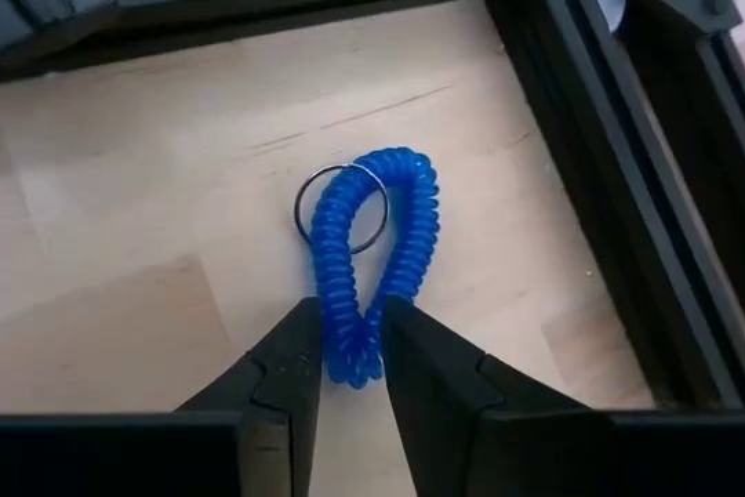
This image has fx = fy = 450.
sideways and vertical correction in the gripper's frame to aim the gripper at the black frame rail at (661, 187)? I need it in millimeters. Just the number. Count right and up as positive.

(+90, +26)

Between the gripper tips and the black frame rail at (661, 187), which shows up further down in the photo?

the gripper tips

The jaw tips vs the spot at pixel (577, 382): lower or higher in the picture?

higher

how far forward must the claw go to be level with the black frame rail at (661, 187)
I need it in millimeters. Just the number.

33

